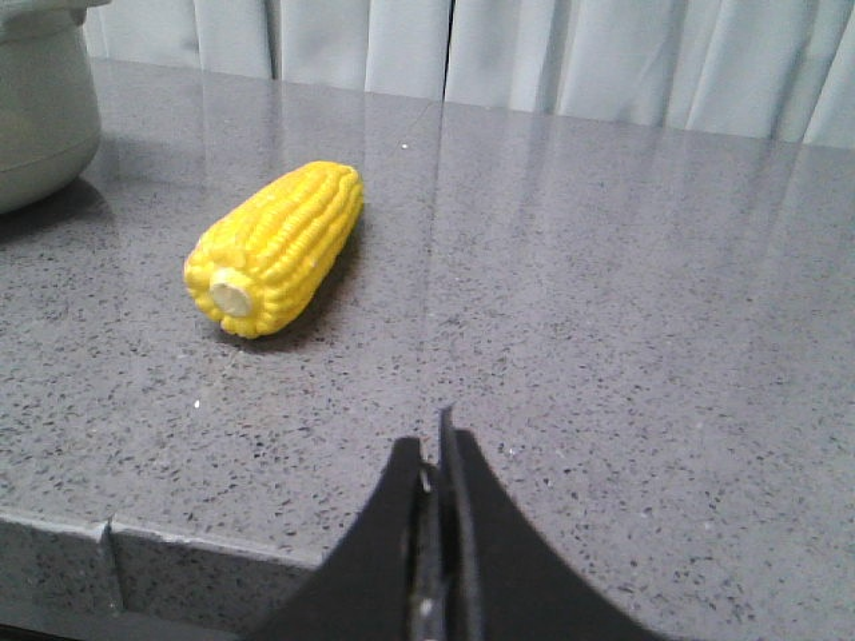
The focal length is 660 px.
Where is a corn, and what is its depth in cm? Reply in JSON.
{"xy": [259, 263], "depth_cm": 26.0}
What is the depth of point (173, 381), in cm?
25.4
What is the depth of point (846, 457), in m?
0.248
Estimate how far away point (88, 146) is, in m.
0.390
